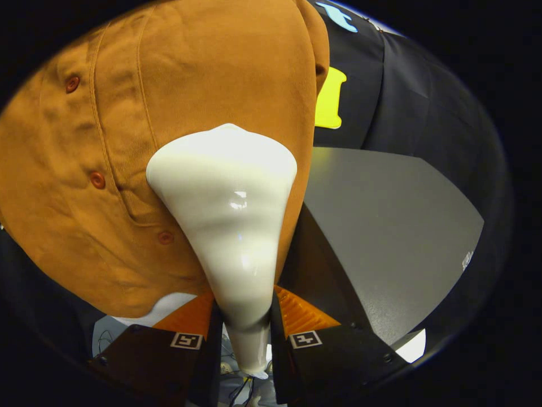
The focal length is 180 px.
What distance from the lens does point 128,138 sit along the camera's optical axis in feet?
0.268

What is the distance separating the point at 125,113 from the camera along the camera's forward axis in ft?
0.239

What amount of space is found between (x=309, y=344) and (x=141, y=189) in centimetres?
13.7

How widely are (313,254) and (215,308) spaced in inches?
4.01

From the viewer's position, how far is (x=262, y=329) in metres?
0.099

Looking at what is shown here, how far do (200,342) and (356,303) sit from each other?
0.101 m

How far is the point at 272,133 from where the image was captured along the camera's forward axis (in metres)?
0.120

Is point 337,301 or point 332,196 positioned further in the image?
point 332,196

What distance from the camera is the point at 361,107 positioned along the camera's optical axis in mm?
663

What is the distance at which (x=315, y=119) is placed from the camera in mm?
637

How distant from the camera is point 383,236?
149 millimetres

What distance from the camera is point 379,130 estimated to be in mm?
752

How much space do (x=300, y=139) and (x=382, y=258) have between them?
127mm

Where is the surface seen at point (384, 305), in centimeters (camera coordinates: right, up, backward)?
(8.4, -7.9, -9.2)

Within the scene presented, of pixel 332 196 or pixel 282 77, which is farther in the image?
pixel 332 196

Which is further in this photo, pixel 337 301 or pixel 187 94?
pixel 337 301

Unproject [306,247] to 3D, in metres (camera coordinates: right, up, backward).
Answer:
(0.036, -0.048, -0.174)
